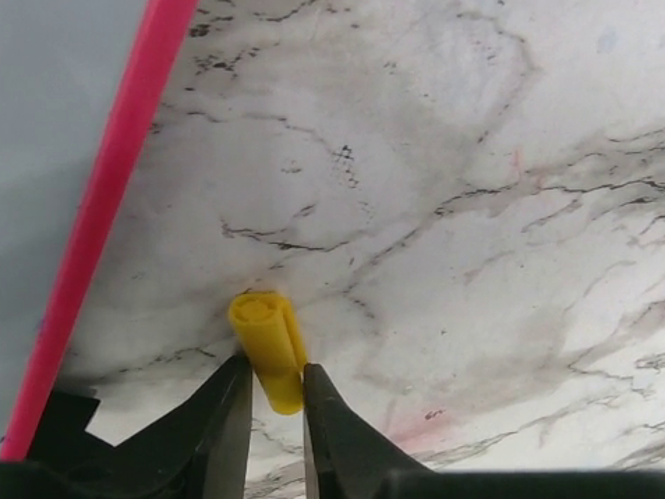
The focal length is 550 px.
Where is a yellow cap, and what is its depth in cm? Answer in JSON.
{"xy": [266, 343], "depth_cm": 13.3}
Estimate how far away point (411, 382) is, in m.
0.176
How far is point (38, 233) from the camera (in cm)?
7.2
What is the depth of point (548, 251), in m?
0.147
